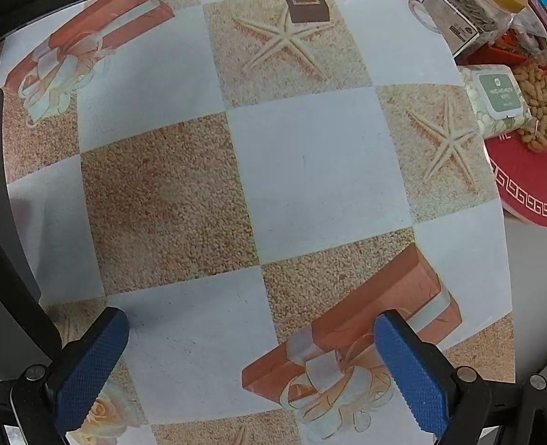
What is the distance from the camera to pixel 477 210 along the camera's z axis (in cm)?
17.9

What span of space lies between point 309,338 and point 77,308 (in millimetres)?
145

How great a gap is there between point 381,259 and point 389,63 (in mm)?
138

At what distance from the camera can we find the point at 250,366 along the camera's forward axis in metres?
0.158

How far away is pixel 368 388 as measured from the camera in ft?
0.538

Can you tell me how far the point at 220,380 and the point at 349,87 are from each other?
0.200 m

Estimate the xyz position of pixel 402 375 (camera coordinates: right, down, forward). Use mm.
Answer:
(53, 60, 98)

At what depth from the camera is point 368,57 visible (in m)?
0.176

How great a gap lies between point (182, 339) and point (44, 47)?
0.252m

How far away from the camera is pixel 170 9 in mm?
165

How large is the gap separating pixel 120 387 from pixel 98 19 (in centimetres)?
27.1

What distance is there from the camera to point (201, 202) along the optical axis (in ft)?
0.525

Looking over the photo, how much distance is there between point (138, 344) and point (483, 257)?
0.801ft

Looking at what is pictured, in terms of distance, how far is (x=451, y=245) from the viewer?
0.573ft

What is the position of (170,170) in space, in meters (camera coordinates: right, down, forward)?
(-0.059, -0.030, 0.159)

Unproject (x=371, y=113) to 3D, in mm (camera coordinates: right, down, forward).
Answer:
(64, -70, 174)

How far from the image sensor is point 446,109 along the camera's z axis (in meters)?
0.181

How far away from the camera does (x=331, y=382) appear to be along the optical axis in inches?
6.37
